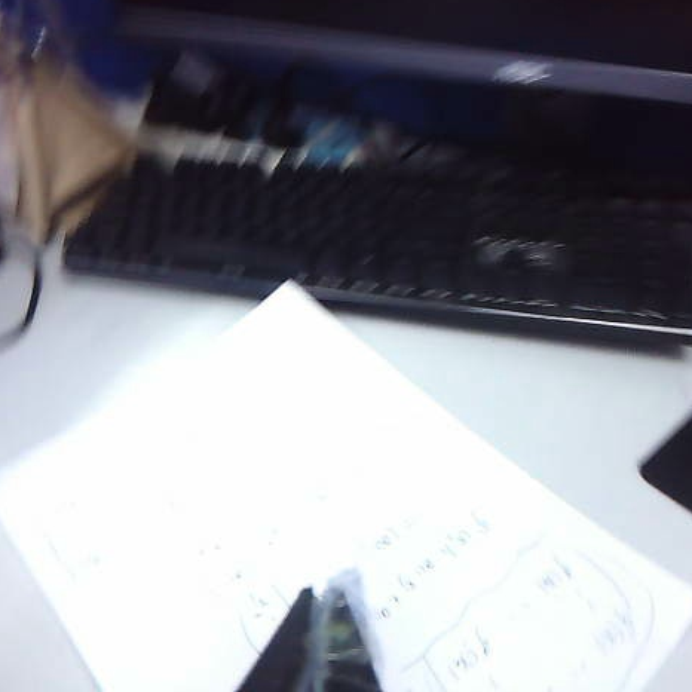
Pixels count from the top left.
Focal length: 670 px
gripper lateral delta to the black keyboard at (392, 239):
0.7 cm right
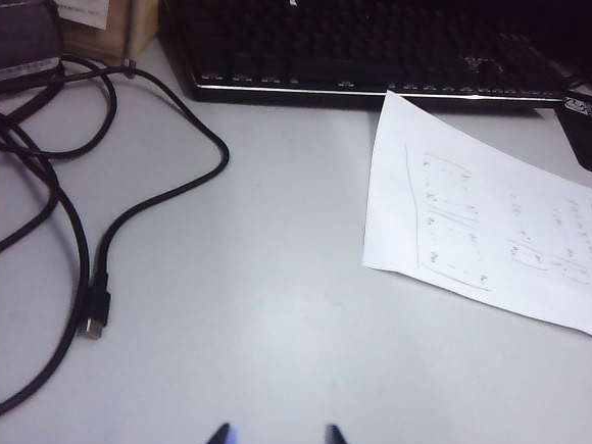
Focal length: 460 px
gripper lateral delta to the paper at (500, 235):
14.3 cm right
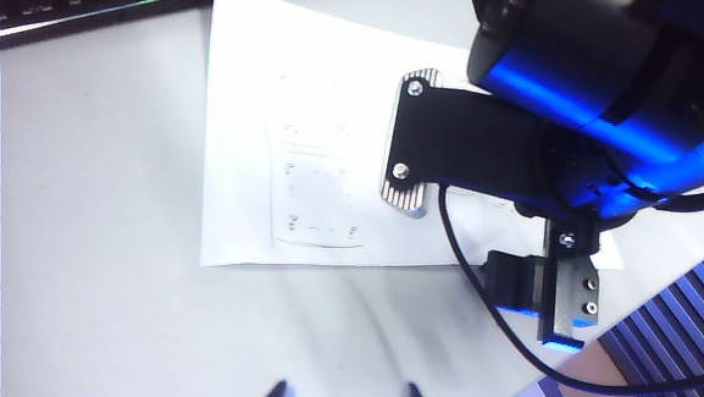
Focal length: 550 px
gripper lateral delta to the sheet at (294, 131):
6.3 cm left
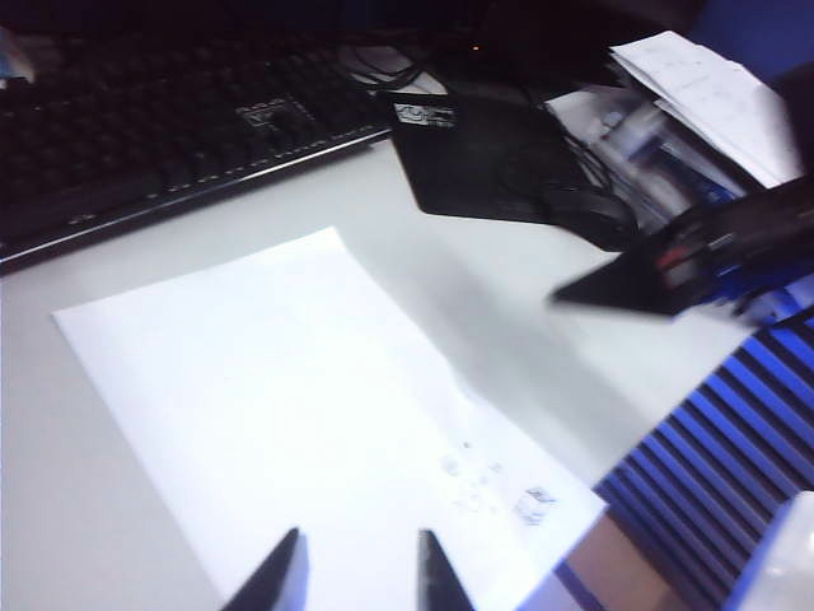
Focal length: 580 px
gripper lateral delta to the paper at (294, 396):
7.1 cm left
